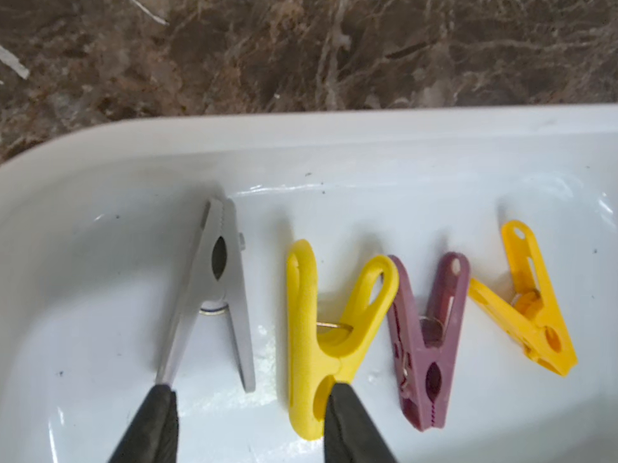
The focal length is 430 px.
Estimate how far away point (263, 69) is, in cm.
14.0
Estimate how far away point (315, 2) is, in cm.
14.3
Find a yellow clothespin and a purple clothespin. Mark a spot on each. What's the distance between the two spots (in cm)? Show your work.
Yellow clothespin: at (531, 321), depth ≈ 15.1 cm
Purple clothespin: at (422, 334), depth ≈ 14.1 cm
Gap in the image plane ≈ 4.3 cm
Depth gap = 15.1 - 14.1 = 1.0 cm
Distance = √(gap in the image plane² + depth gap²) = √(4.3² + 1.0²) = 4.4 cm
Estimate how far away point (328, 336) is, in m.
0.14
